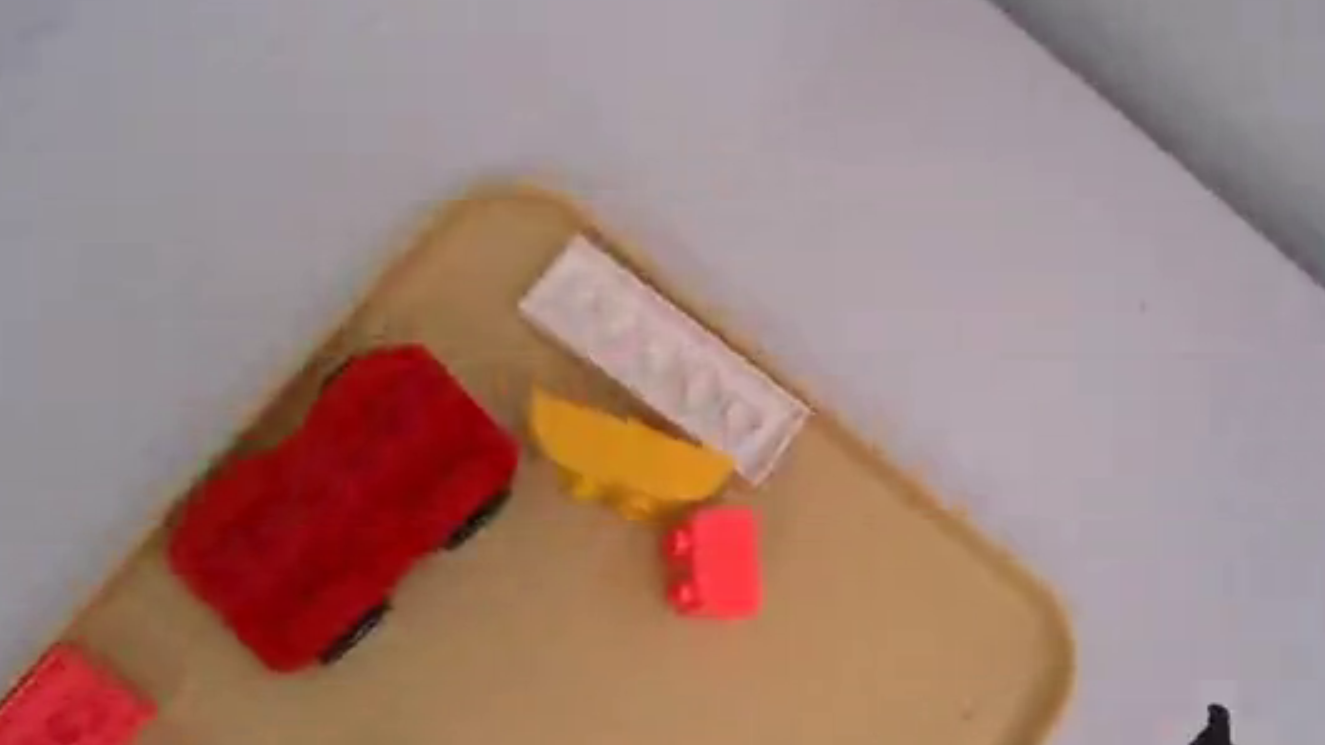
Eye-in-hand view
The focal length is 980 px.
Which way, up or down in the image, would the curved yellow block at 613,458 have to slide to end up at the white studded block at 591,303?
Up.

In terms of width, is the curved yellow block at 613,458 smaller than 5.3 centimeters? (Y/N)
Y.

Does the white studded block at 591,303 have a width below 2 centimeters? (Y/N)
N.

